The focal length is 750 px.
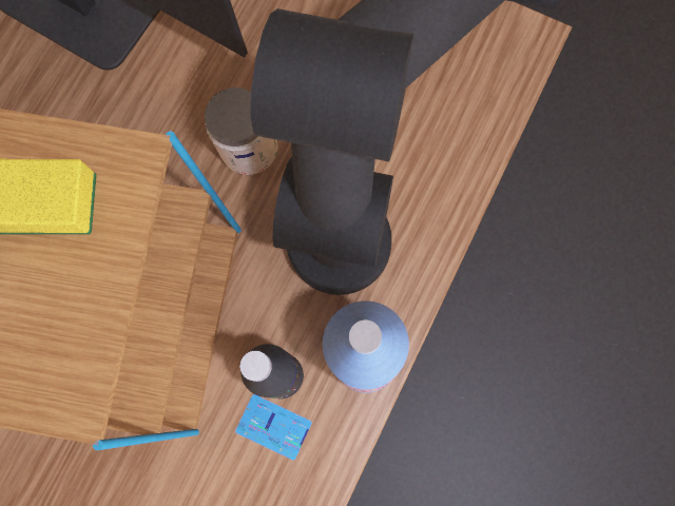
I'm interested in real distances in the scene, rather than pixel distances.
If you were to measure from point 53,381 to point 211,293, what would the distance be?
377 millimetres

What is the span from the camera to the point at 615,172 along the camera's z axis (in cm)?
191.2

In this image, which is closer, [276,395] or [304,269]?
[276,395]

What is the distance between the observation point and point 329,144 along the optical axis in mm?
619

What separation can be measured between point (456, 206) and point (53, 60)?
24.20 inches

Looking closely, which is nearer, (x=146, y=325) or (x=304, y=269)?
(x=146, y=325)

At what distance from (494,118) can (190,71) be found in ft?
1.44

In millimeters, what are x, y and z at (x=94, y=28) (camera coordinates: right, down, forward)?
(-350, -323, 1087)

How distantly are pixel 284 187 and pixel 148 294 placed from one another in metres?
0.19

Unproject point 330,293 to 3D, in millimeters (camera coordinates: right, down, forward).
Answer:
(-9, 54, 994)

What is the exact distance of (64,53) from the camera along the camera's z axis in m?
1.09

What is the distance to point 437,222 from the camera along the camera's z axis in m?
1.02

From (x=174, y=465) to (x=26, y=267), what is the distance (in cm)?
41.1

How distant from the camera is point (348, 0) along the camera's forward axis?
43.01 inches

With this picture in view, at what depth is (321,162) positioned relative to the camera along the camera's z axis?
67.4 cm

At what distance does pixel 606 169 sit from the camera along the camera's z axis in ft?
6.28

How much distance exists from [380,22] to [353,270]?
42.0 centimetres

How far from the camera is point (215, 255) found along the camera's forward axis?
1.01 m

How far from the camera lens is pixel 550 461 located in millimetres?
1773

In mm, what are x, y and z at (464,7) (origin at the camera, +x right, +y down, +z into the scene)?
(110, -213, 646)
